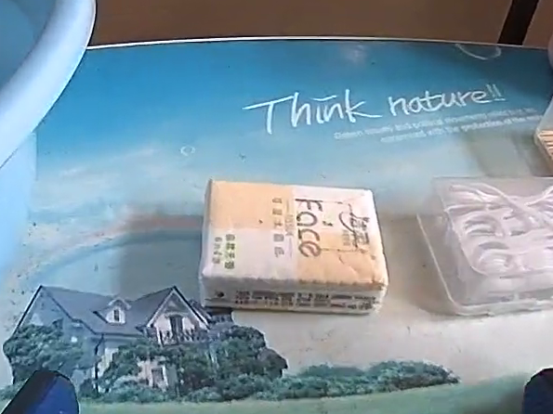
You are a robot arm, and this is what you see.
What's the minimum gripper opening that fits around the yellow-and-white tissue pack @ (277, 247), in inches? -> approximately 2.4 in
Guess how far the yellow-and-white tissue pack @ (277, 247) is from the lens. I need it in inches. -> approximately 7.5 in
